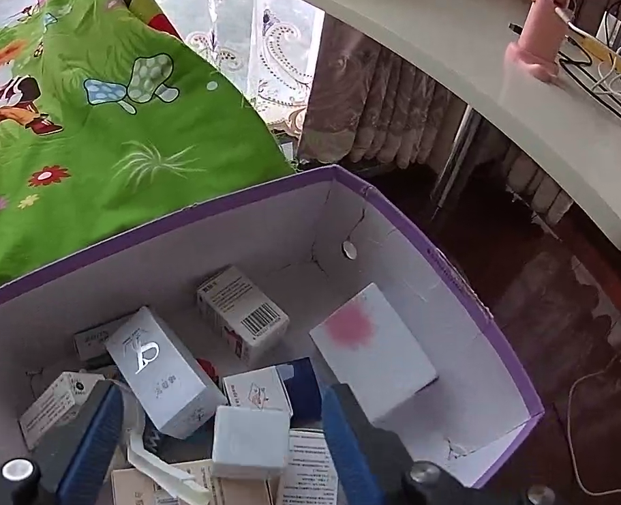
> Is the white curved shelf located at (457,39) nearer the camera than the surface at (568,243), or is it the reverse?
The white curved shelf located at (457,39).
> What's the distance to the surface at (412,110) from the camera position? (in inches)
42.2 in.
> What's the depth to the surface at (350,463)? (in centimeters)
9.0 cm.
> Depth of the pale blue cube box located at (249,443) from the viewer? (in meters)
0.220 m.
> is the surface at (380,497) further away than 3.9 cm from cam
Yes.
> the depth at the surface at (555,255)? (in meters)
1.393 m.
